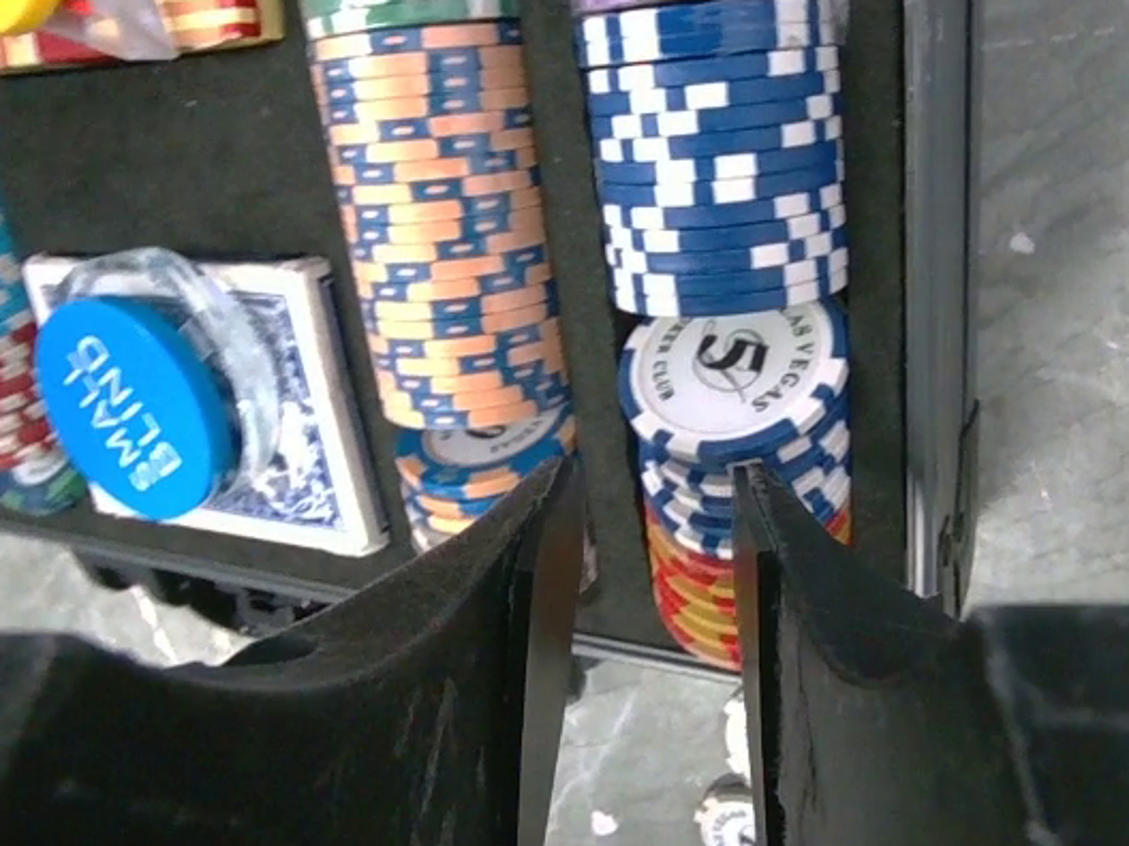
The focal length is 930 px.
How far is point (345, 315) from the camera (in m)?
0.188
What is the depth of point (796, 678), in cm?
6.2
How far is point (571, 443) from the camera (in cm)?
17.5
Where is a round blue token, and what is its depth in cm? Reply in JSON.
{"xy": [137, 406], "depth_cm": 18.9}
